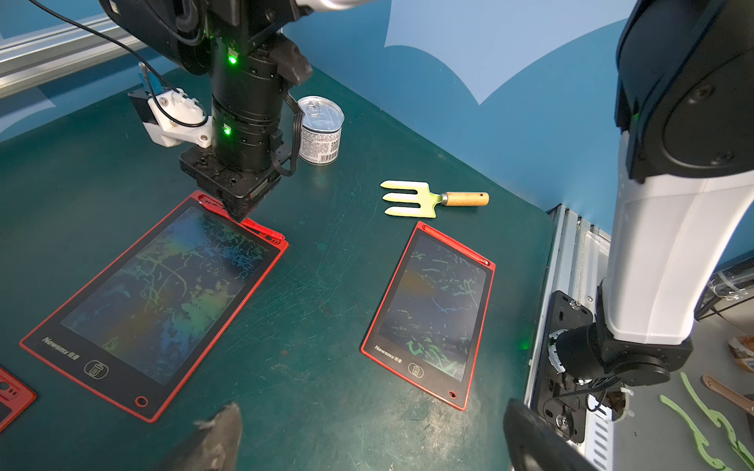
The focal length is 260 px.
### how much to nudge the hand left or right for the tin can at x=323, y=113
7 cm to the left

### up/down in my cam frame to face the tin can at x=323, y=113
up

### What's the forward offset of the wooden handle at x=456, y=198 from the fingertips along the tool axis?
approximately 38 cm

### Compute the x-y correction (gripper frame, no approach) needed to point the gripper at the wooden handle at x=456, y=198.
15 cm to the right, 3 cm down

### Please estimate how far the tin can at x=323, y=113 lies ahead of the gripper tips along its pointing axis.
approximately 38 cm

